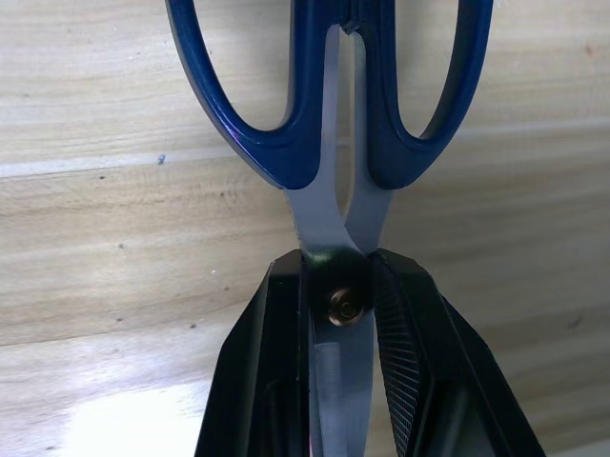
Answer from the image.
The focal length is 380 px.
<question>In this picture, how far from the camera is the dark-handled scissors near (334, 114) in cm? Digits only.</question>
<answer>8.5</answer>
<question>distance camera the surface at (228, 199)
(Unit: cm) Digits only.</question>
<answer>15.3</answer>
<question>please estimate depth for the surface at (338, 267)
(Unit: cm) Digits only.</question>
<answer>9.1</answer>
